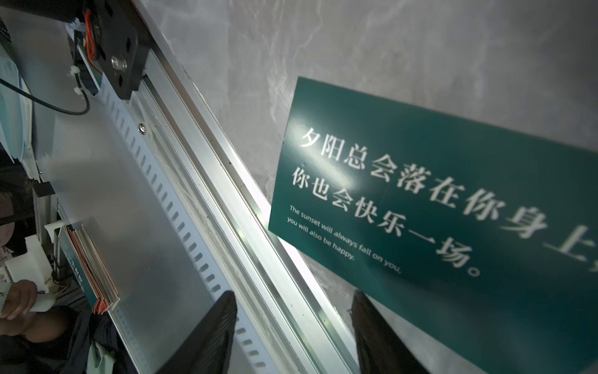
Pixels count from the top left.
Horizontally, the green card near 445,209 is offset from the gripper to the right.
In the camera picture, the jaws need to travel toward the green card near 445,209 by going up.
